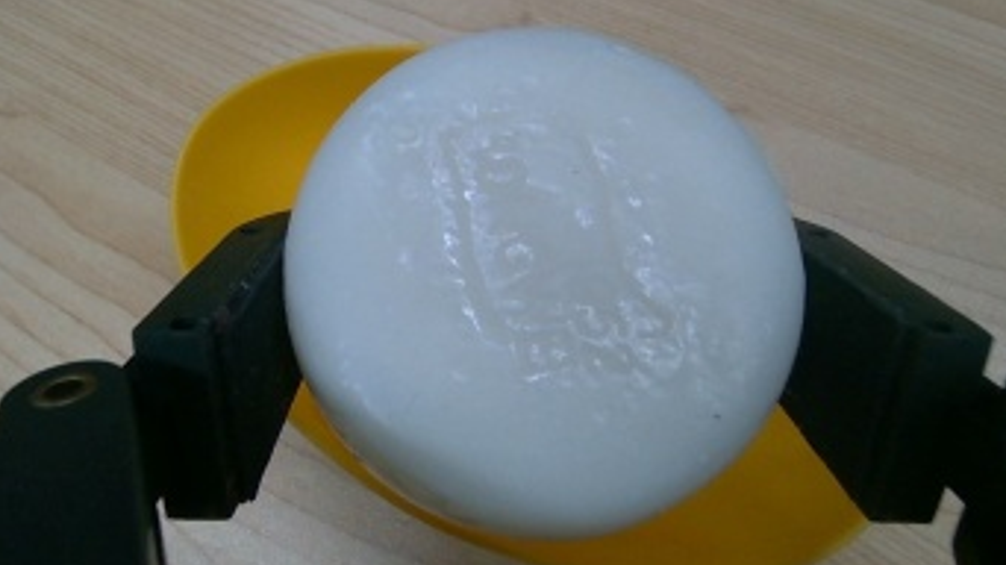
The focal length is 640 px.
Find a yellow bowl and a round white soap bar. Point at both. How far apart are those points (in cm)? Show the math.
Yellow bowl: pixel (769, 516), depth ≈ 9.2 cm
Round white soap bar: pixel (545, 266), depth ≈ 7.2 cm
Difference across the image ≈ 5.1 cm
Depth difference = 9.2 - 7.2 = 2.0 cm
Total distance = √(difference across the image² + depth difference²) = √(5.1² + 2.0²) = 5.5 cm
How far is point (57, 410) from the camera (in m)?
0.06
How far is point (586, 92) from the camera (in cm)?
7.9
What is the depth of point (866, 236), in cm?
16.0
